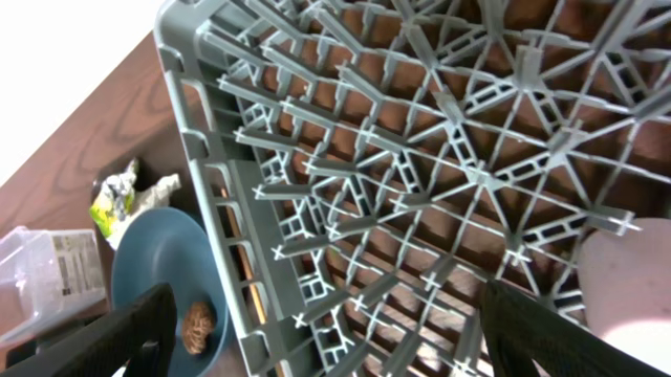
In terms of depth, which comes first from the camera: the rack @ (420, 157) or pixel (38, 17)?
The rack @ (420, 157)
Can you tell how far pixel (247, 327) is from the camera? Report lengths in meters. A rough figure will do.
0.28 m
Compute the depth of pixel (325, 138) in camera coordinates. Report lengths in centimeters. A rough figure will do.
34 cm
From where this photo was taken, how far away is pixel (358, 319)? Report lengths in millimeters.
327 mm
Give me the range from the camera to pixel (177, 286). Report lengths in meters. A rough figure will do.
0.45 m
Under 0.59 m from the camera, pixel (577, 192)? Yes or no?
Yes
